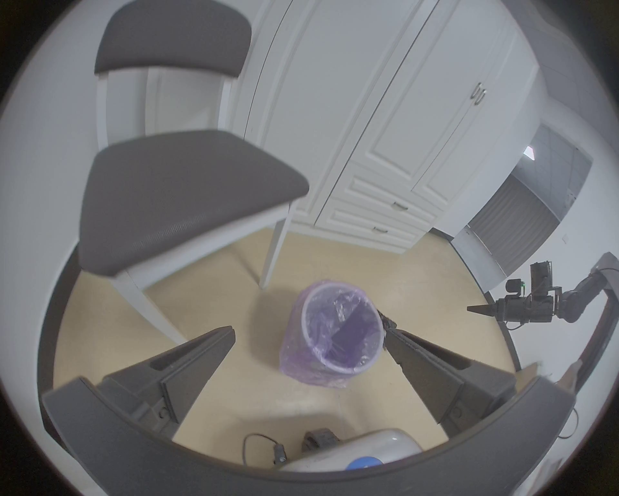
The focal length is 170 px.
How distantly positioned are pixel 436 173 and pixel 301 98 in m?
0.721

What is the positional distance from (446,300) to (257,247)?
1412mm

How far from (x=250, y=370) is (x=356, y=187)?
0.803 m

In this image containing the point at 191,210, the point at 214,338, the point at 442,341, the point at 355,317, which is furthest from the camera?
the point at 442,341

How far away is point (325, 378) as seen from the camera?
30.7cm

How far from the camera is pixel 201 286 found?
0.523m

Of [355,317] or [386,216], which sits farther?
[386,216]

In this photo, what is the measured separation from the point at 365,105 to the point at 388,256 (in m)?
0.926

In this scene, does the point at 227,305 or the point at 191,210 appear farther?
the point at 227,305

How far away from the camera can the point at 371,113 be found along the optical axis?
474 millimetres

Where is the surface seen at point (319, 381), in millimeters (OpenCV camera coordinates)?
(26, 302, 318)

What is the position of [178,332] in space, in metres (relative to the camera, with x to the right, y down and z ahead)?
(-0.303, 0.196, 0.304)

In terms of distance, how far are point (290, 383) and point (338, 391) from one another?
0.549 feet

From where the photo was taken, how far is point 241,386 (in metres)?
0.372

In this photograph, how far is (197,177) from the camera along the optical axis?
0.211 metres

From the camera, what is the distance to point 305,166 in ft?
2.018

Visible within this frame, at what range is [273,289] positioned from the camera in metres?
0.630

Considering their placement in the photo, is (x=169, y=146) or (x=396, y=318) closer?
(x=169, y=146)

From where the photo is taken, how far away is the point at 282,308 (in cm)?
59.2

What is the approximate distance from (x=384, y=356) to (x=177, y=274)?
87.7 cm

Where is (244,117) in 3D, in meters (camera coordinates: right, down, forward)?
(-0.208, -0.434, 0.445)

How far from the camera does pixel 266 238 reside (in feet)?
2.611

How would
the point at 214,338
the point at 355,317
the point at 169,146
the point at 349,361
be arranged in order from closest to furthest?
the point at 214,338
the point at 169,146
the point at 349,361
the point at 355,317
